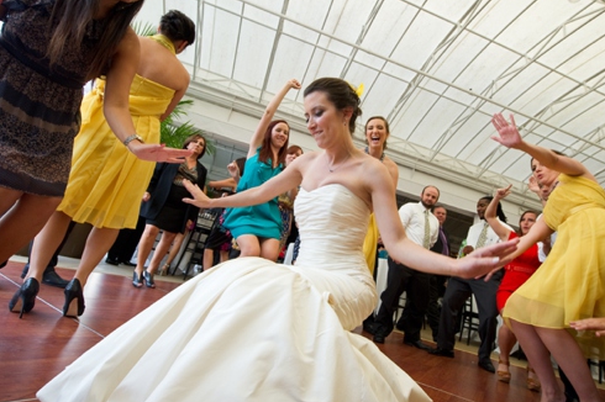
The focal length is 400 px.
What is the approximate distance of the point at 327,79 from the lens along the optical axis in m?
1.74

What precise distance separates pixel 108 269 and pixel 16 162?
14.5 feet

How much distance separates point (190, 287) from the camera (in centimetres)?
111

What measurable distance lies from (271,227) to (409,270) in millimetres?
2173

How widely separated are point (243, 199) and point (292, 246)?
3.72 metres

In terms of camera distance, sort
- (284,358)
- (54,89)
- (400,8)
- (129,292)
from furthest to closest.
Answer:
(400,8)
(129,292)
(54,89)
(284,358)

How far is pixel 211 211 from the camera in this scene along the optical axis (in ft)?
21.7

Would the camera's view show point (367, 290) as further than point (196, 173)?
No

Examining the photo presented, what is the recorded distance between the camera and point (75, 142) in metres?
2.14

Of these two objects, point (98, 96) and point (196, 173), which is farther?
point (196, 173)

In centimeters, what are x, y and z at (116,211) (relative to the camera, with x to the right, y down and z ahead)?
(-103, 6, 224)

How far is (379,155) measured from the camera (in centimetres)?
336

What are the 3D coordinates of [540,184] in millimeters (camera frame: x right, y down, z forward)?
(1645, -116, 2672)

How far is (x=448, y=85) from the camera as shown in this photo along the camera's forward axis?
1165 cm

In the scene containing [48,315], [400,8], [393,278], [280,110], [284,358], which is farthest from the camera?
[280,110]

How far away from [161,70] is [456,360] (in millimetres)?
3904

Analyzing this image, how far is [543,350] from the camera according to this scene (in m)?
2.18

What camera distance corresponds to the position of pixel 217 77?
503 inches

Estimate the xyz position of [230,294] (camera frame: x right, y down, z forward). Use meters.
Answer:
(-0.18, 0.24, 1.02)

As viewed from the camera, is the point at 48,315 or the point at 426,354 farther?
the point at 426,354

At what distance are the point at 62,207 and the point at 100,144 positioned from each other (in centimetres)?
38

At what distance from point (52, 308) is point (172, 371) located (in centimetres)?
174

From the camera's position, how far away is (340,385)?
3.04 ft
